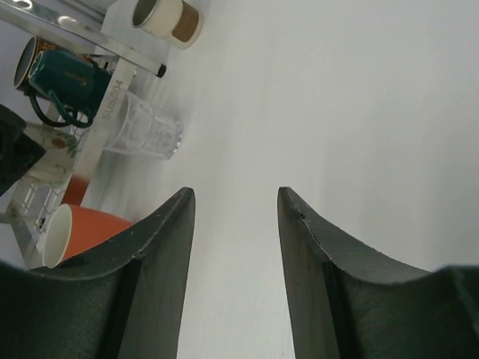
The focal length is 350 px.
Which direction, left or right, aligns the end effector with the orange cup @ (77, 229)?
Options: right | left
left
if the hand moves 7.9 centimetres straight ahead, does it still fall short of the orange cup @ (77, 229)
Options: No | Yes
Yes
